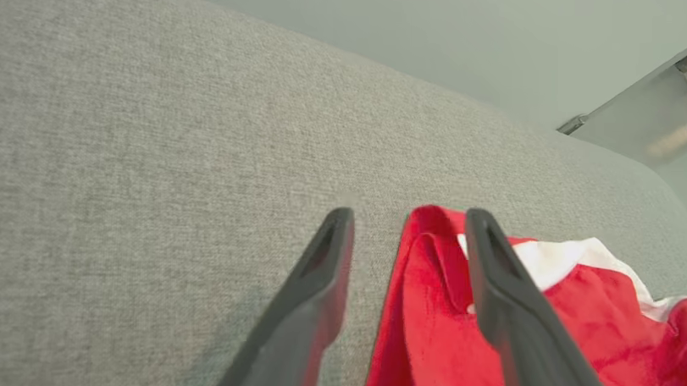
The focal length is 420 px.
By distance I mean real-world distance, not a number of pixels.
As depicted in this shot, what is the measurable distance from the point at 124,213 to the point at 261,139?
2.39 inches

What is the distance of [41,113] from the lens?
0.446 feet

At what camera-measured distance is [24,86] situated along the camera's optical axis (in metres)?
0.138

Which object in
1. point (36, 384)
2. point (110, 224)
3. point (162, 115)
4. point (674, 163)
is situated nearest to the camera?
point (36, 384)

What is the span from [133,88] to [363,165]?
97 millimetres

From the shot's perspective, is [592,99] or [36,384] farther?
[592,99]

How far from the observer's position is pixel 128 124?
0.484ft

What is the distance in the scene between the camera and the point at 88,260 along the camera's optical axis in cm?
12.1

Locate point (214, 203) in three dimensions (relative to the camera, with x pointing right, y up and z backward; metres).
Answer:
(-0.043, -0.004, -0.148)

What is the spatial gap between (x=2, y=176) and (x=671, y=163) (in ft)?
8.404

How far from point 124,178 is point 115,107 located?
2.8 centimetres

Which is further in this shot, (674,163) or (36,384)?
(674,163)

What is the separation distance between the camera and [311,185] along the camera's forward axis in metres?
0.175

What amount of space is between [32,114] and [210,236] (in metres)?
0.064

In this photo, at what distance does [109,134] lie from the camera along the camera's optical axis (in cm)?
14.3

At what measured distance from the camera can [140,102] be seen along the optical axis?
155mm

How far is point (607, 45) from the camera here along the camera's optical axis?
614mm

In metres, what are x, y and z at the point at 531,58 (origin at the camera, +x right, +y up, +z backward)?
(0.295, 0.211, -0.621)

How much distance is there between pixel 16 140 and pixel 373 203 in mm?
125

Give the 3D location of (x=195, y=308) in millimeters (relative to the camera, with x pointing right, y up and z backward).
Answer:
(-43, -34, -127)

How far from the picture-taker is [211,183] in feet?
0.496

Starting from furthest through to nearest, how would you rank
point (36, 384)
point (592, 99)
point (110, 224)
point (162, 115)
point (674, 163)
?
point (674, 163) > point (592, 99) > point (162, 115) > point (110, 224) > point (36, 384)

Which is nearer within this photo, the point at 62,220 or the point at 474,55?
the point at 62,220
